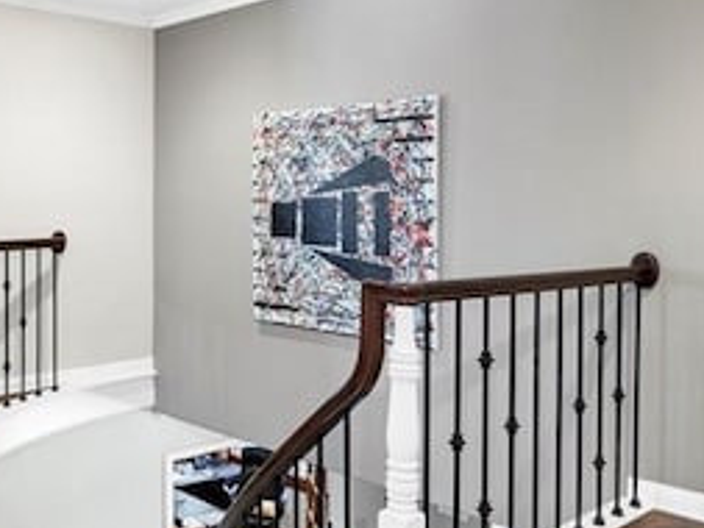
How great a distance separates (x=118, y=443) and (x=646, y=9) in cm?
399

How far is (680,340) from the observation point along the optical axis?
12.4ft

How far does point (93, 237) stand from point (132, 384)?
3.60 feet

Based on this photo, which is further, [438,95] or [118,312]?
[118,312]

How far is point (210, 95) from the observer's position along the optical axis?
5508 mm

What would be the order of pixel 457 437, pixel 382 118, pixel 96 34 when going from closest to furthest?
pixel 457 437 < pixel 382 118 < pixel 96 34

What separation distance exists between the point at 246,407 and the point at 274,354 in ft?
1.45

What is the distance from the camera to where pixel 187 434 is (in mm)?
5764

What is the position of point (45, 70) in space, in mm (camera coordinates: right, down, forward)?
(-2034, -1289, 5172)

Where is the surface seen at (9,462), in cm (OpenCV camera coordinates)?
(-191, 111, 438)

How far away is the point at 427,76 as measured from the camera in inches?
177

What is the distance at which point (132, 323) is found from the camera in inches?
228

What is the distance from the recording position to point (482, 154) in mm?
4339

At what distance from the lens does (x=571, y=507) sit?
4137mm

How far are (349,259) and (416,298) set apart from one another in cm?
232

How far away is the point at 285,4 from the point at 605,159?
7.19ft

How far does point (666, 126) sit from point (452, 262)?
119 cm

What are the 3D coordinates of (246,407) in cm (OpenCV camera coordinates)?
(-72, 93, 543)

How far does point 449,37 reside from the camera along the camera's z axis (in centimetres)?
439

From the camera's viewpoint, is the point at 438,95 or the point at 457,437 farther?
the point at 438,95

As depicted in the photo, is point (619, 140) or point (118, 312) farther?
point (118, 312)

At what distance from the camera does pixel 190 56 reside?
5609 mm

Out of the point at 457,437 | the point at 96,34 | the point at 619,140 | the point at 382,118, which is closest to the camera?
the point at 457,437
